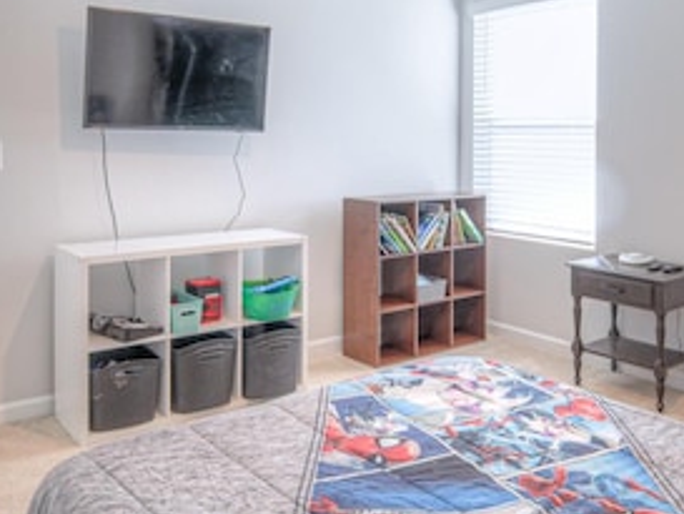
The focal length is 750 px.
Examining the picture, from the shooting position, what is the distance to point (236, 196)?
3.98m

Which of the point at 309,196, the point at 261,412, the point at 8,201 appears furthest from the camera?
the point at 309,196

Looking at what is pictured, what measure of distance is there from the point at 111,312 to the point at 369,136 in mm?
1851

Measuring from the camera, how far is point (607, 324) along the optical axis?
13.8 feet

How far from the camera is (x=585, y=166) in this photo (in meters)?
4.25

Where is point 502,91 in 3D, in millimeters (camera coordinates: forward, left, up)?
(4689, -1012, 1062)

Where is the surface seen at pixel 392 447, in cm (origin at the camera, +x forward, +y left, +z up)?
(188, -12, -44)

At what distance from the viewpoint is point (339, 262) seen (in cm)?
445

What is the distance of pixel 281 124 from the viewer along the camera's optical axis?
161 inches

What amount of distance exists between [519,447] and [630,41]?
9.12 feet

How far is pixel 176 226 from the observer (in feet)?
12.4

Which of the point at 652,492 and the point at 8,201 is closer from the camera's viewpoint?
the point at 652,492

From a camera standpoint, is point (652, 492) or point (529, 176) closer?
point (652, 492)

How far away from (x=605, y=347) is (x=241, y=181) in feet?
6.68

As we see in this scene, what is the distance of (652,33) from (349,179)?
182cm

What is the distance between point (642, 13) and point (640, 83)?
363mm

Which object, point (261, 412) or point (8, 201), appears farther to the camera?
point (8, 201)

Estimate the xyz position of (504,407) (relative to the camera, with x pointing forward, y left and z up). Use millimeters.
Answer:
(2145, -440, -396)

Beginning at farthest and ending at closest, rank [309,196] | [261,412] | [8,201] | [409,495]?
[309,196] > [8,201] > [261,412] > [409,495]

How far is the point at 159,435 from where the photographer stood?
6.29 feet

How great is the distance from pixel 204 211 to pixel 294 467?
2314 mm

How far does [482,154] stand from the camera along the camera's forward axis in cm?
489

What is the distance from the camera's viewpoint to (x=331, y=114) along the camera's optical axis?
4.30 m
